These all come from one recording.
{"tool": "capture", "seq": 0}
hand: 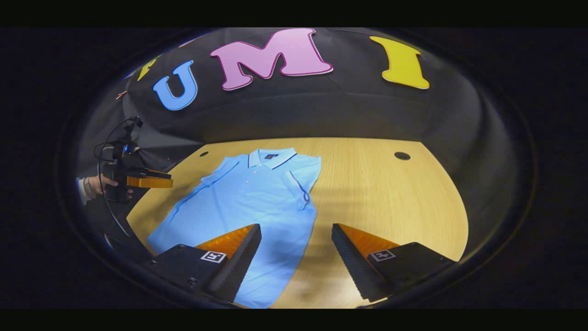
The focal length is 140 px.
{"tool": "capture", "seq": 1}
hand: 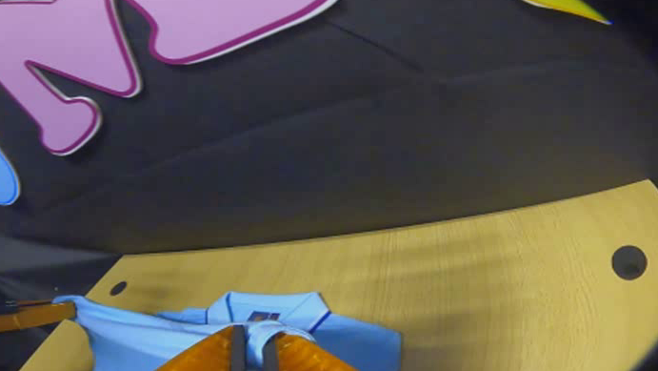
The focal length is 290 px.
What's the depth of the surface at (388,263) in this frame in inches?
14.2 inches.
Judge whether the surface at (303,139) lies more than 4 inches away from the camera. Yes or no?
Yes.
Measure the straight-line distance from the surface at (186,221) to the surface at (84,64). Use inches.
11.5 inches.
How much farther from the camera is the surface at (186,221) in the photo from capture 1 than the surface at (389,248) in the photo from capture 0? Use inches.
12.0 inches.
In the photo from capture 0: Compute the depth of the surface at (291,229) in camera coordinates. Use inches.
10.3 inches.
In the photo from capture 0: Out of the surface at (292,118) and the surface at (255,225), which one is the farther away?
The surface at (292,118).
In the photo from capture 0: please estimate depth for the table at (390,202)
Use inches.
10.5 inches.
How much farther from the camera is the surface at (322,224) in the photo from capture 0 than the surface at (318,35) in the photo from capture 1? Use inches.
2.5 inches.
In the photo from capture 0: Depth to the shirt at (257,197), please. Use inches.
13.5 inches.
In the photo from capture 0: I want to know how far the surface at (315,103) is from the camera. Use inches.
16.5 inches.
